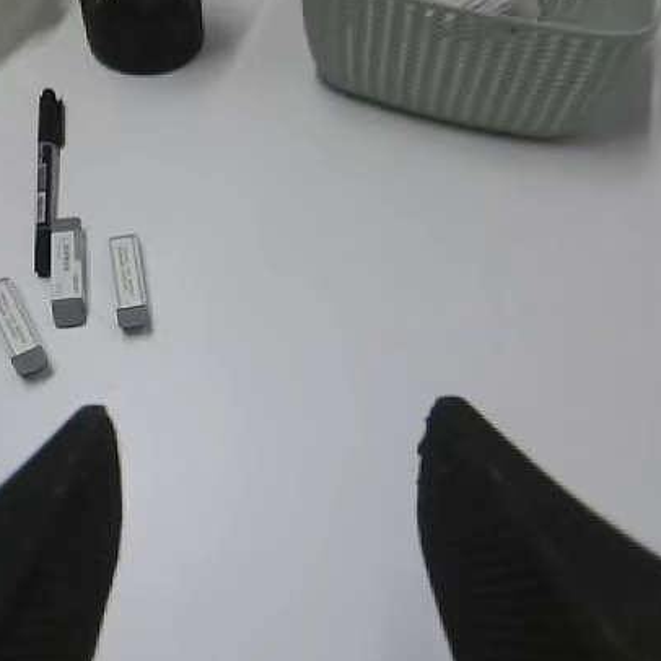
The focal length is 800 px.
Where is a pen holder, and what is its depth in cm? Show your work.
Position in the image: (139, 5)
Edge pixels: (82, 8), (200, 0)
Size in the image = √((200 − 82)² + (8 − 0)²) = 118 px
True size ≈ 7.1 cm
Distance from the camera = focal length × true size / size in the image = 800 × 7.1 / 118 = 48.1 cm
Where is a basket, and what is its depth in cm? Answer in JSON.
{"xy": [479, 52], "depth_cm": 43.2}
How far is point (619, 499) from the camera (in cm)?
35.9
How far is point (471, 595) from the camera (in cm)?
9.7
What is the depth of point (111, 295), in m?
0.409
